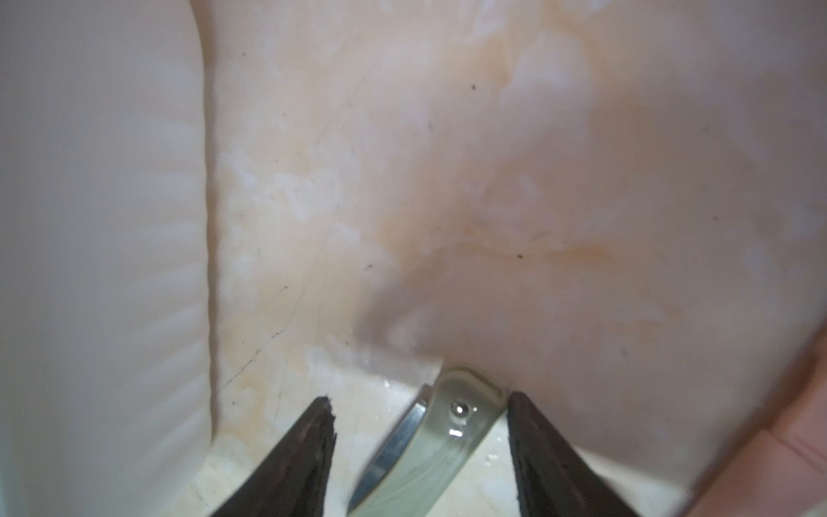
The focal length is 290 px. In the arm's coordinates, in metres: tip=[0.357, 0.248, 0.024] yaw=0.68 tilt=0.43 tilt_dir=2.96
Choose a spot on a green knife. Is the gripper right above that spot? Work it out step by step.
Green knife: at (465, 416)
Where the gripper would land: (421, 407)
Error right in the picture ≈ 0.016 m
Error up in the picture ≈ 0.001 m
Picture right, in the arm's axes = (cos(yaw), sin(yaw)) = (cos(0.68), sin(0.68)) = (0.778, 0.629)
Picture up, in the arm's axes = (-sin(yaw), cos(yaw)) = (-0.629, 0.778)
Move = error right × picture right + error up × picture up = 0.016 × (0.778, 0.629) + 0.001 × (-0.629, 0.778) = (0.012, 0.011) m
Target = tip + move = (0.357, 0.248) + (0.012, 0.011) = (0.369, 0.259) m
Distance to move = √(0.012² + 0.011²) = 0.016 m
Lined up (within 0.02 m)? 0.016 < 0.02, so yes
